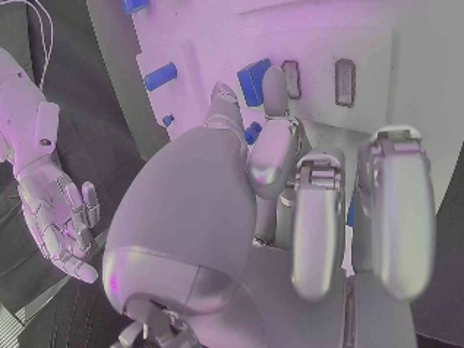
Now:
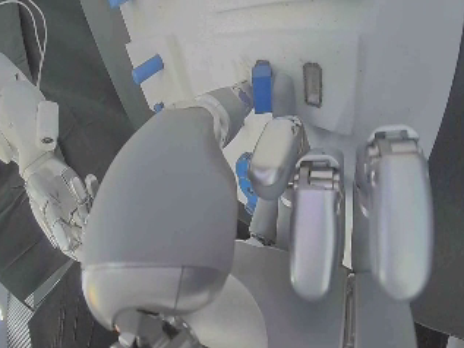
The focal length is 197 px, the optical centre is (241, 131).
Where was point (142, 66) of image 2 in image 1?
[154, 73]
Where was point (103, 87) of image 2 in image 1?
[107, 104]
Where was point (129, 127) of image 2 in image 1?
[131, 144]
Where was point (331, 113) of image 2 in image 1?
[363, 113]
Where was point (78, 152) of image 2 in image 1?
[77, 166]
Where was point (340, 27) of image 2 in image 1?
[372, 23]
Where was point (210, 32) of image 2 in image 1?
[231, 36]
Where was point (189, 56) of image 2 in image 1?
[206, 63]
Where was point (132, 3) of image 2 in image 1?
[146, 11]
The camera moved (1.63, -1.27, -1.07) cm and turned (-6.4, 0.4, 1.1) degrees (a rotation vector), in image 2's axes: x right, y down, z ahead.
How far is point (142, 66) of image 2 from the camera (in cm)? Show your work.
Same point in image 1: (154, 73)
Lens distortion: too large to triangulate
Depth by eye ≈ 20.6 cm
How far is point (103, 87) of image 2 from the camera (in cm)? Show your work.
Same point in image 1: (107, 104)
Lens distortion: too large to triangulate
Depth by eye ≈ 98.4 cm
